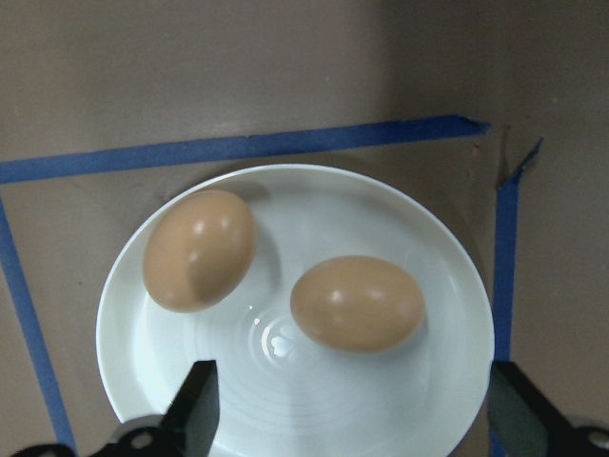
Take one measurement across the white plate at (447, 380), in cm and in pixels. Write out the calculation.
Actual size ≈ 17.5 cm
Edges: (98, 310), (490, 310)
Size in pixels = 490 − 98 = 392 px
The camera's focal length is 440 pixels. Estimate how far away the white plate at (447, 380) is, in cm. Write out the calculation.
Depth = focal length × actual size ÷ size in pixels = 440 × 17.5 ÷ 392 = 19.6 cm
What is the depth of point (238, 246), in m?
0.172
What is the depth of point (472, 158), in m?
0.194
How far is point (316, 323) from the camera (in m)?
0.196
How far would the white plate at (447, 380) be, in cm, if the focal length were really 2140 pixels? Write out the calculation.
Depth = focal length × actual size ÷ size in pixels = 2140 × 17.5 ÷ 392 = 95.5 cm
